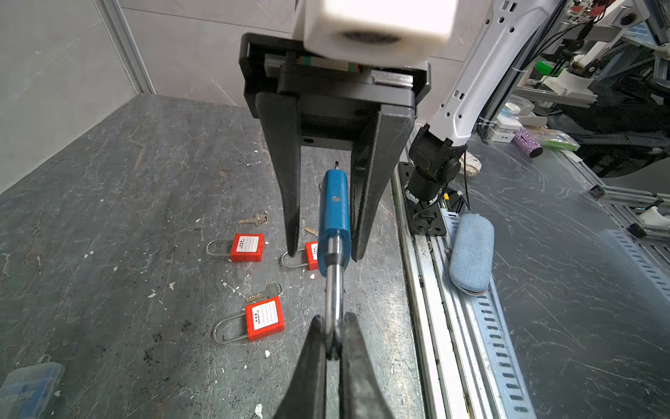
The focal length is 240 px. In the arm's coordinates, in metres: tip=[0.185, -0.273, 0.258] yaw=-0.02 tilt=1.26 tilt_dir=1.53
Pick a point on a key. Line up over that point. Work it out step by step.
Key: at (273, 291)
Spot straight below the gripper: (332, 334)
Offset right in the image ~ -0.075 m
Offset up in the image ~ 0.128 m
Image right, in the arm's axes = (cos(yaw), sin(yaw)) = (cos(-0.02), sin(-0.02)) = (1.000, -0.020)
Image up, in the arm's axes = (-sin(yaw), cos(yaw)) = (0.020, 1.000)
Move = offset right * image right + offset up * image up = -0.075 * (1.000, -0.020) + 0.128 * (0.020, 1.000) = (-0.072, 0.130) m
Goal = tip + move = (0.185, -0.273) + (-0.072, 0.130) = (0.113, -0.143) m
Distance to move = sqrt((-0.072)**2 + 0.130**2) = 0.149 m
Already lined up (within 0.02 m)? 0.149 >= 0.02, so no
